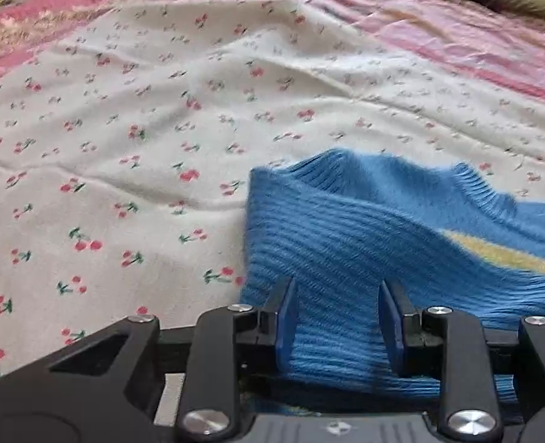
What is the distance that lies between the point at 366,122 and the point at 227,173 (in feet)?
0.457

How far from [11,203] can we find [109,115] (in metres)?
0.114

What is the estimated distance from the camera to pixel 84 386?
6.8 centimetres

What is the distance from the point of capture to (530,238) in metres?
0.257

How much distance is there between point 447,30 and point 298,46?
359 millimetres

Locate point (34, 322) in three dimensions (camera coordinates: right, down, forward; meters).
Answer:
(-0.105, 0.046, 0.177)

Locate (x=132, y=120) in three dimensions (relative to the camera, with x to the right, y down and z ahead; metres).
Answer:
(-0.101, -0.069, 0.307)

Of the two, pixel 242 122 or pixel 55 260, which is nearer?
pixel 55 260

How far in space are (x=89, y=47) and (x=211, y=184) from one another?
0.254m

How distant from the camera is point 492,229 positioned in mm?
254

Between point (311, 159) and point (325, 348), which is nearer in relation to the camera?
point (325, 348)

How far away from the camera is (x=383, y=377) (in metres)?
0.151

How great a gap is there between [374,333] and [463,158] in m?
0.239

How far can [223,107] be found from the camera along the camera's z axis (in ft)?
1.120

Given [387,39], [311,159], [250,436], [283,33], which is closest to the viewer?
[250,436]

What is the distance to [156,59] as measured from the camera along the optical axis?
409mm

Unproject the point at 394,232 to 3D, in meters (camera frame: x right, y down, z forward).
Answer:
(0.054, 0.005, 0.196)

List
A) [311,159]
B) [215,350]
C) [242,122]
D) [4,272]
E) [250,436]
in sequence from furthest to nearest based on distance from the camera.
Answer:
[242,122]
[311,159]
[4,272]
[215,350]
[250,436]

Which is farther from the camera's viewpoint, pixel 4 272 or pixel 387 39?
pixel 387 39

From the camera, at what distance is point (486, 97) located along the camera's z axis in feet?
1.517

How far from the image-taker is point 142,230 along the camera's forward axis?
0.751ft

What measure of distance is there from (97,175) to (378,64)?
0.331 metres

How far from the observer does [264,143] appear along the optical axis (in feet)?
1.041
